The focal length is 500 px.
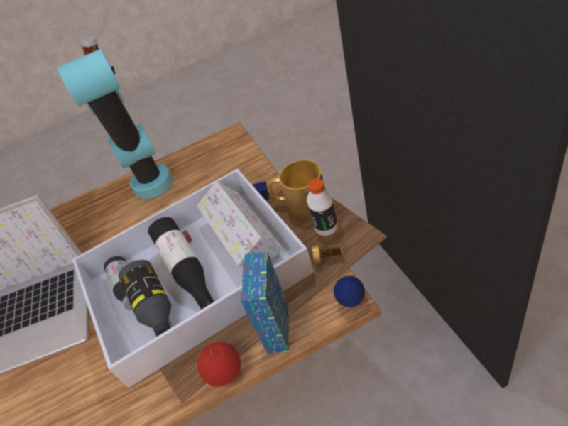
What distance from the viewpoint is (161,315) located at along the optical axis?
91.0 cm

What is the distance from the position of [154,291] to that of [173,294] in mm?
89

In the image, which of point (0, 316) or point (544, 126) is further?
point (0, 316)

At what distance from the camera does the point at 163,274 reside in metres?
1.05

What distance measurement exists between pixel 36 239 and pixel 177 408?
486mm

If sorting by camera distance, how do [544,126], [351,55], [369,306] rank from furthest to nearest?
[351,55]
[369,306]
[544,126]

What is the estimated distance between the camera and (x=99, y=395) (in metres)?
0.90

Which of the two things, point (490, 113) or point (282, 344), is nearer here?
point (282, 344)

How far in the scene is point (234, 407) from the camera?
159.7cm

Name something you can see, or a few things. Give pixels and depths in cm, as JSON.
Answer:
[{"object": "bolt", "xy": [324, 253], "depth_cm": 97.0}, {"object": "box", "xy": [265, 302], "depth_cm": 75.7}, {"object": "cube", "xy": [262, 189], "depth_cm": 112.4}, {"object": "mug", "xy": [297, 179], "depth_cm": 109.4}]

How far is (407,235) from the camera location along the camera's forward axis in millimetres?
1598

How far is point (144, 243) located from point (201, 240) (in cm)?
12.8

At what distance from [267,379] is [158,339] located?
2.827 ft

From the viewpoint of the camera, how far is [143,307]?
90.4 centimetres

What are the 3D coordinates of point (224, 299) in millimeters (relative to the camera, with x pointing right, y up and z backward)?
(-107, -155, -885)

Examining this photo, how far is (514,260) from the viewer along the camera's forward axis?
42.50 inches

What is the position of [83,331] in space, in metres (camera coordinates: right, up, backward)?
(-0.398, -0.235, -0.987)

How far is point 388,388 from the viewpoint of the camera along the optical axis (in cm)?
153.1
